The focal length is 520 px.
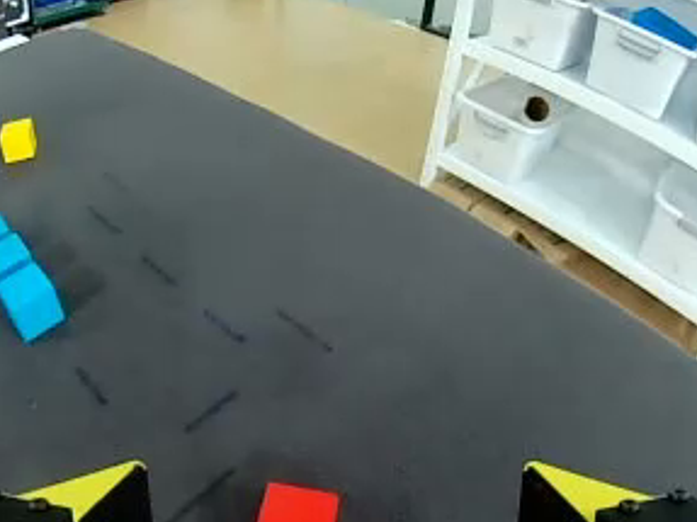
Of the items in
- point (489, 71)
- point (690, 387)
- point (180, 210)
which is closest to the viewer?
point (690, 387)

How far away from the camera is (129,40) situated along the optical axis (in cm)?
257.1

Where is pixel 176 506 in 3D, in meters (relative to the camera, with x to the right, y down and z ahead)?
(-0.081, 0.113, 0.210)

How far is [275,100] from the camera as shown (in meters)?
2.093

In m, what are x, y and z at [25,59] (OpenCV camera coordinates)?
(-0.478, -0.307, 0.612)

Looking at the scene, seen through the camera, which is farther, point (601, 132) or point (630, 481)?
point (601, 132)

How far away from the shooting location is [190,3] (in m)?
3.144

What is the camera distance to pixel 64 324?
0.280 metres

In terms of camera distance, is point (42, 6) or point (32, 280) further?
point (42, 6)

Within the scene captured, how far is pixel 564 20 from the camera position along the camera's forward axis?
3.800 ft

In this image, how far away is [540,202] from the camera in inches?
57.26

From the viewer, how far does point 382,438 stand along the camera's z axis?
250mm

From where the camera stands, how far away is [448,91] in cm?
151.9

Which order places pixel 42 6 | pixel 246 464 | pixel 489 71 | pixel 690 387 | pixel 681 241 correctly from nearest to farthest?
pixel 246 464
pixel 690 387
pixel 681 241
pixel 489 71
pixel 42 6

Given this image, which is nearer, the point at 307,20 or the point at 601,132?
the point at 601,132

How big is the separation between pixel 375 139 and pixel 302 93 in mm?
464

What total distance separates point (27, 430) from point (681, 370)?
41.2 cm

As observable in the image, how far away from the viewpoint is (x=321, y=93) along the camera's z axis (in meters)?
2.186

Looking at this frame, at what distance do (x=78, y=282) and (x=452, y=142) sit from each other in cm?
154.2

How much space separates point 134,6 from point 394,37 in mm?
1837

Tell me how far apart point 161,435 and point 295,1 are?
3.669 m

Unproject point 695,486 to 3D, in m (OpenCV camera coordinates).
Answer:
(0.209, 0.132, 0.234)

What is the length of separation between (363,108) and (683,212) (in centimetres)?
137.3
